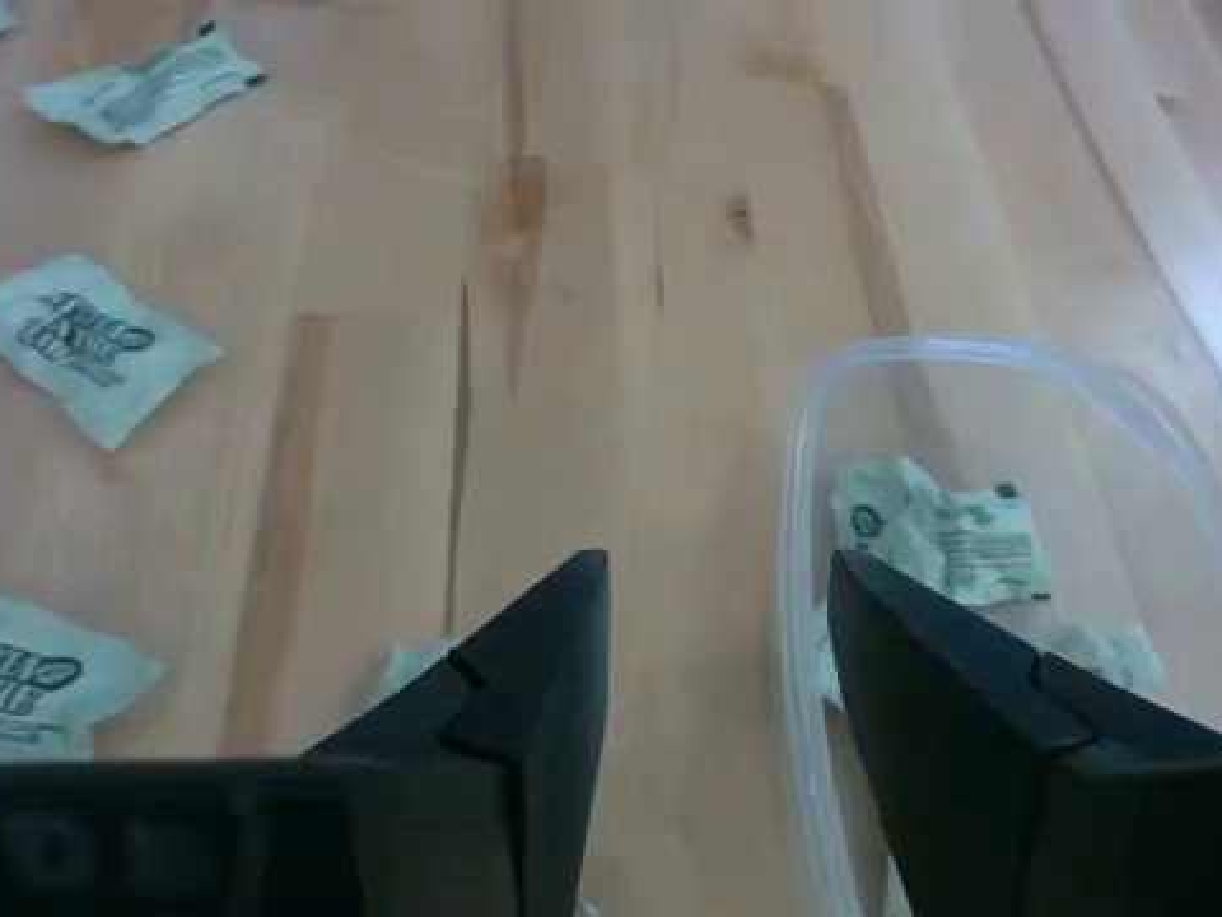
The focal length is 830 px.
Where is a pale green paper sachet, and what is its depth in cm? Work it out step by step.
Pixel: (131, 103)
Edges: (61, 124), (247, 61)
Apparent span = sqrt((247 - 61)**2 + (124 - 61)**2) = 196 px
Real span ~ 5.5 cm
Distance from the camera = focal length * real span / apparent span = 830 * 5.5 / 196 = 23.3 cm
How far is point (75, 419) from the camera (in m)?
0.19
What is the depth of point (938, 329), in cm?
25.0
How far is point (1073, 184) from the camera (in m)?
0.29
